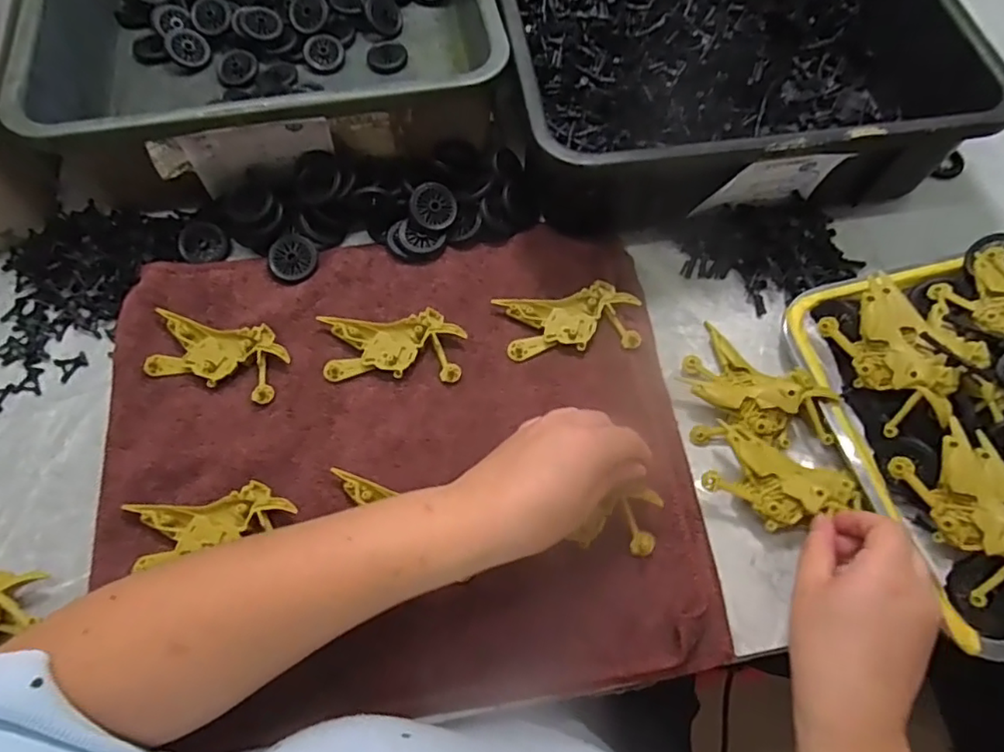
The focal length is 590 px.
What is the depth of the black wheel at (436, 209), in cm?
47.0
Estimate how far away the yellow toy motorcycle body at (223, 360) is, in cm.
42.9
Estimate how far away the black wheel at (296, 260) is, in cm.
46.5
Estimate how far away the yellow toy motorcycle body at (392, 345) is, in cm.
43.5
